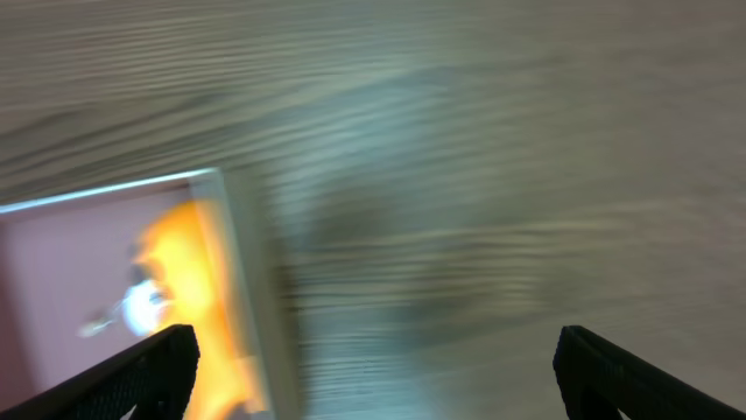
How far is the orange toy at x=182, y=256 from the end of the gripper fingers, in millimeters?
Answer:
roughly 157 mm
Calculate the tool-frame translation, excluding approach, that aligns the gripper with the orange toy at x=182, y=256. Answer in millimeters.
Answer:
left 106 mm, down 41 mm
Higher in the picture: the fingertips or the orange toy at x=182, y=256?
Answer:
the orange toy at x=182, y=256
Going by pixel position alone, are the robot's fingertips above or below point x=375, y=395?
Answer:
above
